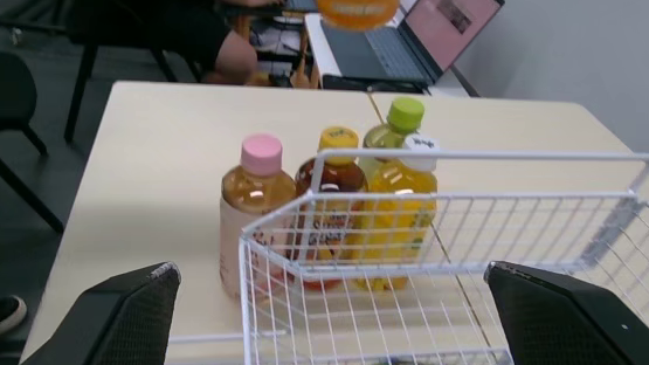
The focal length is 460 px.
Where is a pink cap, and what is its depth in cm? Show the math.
Location: (261, 149)
Endpoints: (261, 135), (261, 176)
Size in the image = 176 - 135 = 41 px
Physical size ≈ 3.2 cm
Depth = focal length * physical size / size in the image = 460 * 3.2 / 41 = 35.9 cm
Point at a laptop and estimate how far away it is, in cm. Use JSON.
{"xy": [456, 6], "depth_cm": 118.5}
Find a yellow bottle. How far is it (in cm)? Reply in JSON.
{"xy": [394, 226], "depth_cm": 34.3}
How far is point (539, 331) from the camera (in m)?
0.083
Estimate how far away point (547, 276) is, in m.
0.086
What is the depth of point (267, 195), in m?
0.350
